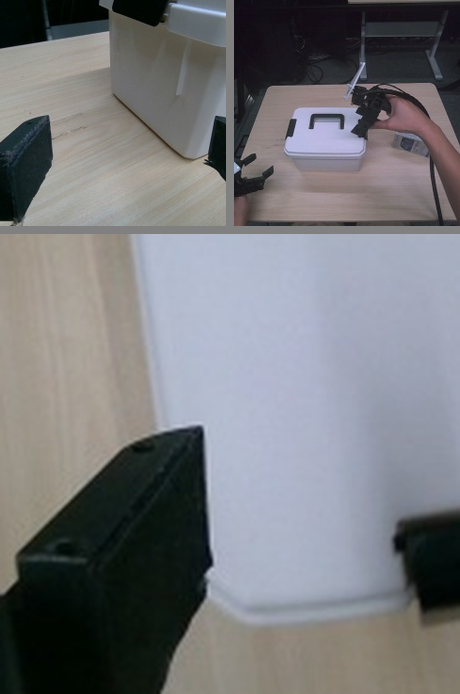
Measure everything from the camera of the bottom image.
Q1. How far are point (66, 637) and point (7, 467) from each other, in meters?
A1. 0.276 meters or so.

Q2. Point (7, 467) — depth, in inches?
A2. Somewhere near 13.2 inches.

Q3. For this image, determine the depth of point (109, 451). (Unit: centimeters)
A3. Approximately 32.6 centimeters.

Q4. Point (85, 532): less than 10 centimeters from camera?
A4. Yes.

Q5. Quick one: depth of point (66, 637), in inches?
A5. It's roughly 2.9 inches from the lens.

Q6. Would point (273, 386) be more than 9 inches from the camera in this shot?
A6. No.

